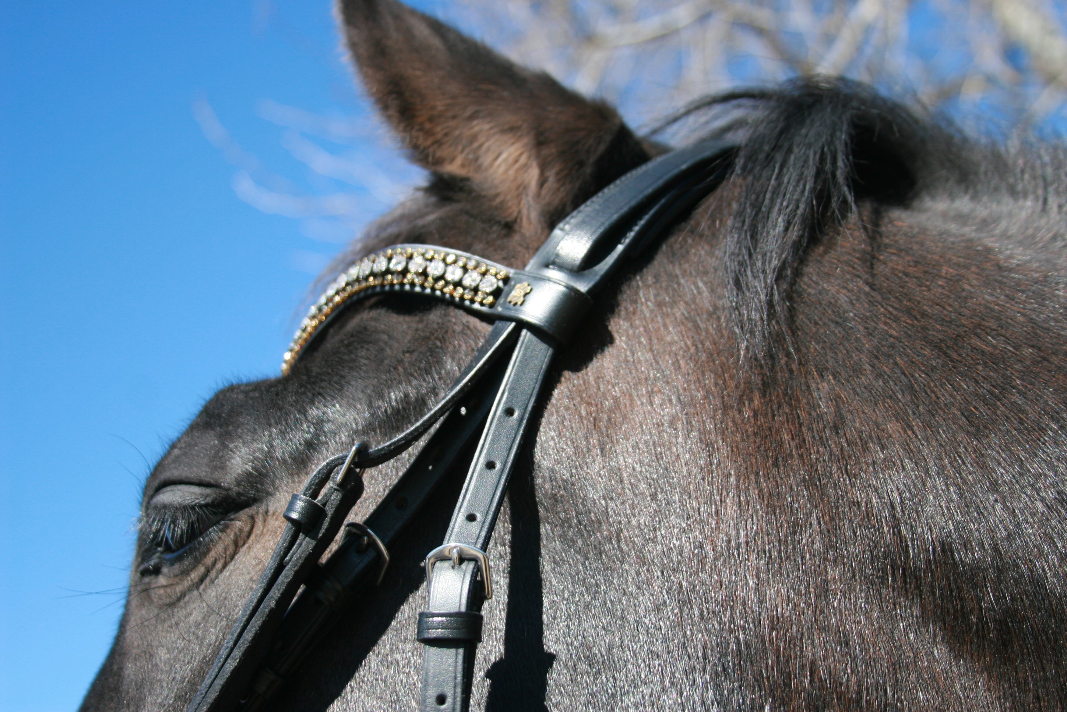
In terms of distance to the camera, which is greater: the silver buckle near (x=456, y=559) or the crystal browband?
The crystal browband
Could a parallel gripper set to 0.4 inches close around the silver buckle near (x=456, y=559)?
No
Depth reading at the leather keeper loop near (x=449, y=627)? Roughly is fine. Say it as you would aloud.
Fourteen inches
I need the actual distance from the leather keeper loop near (x=449, y=627) to the silver buckle near (x=456, y=559), not the on-screen one. Roughly is fine. Say it as you would aloud.
One inch
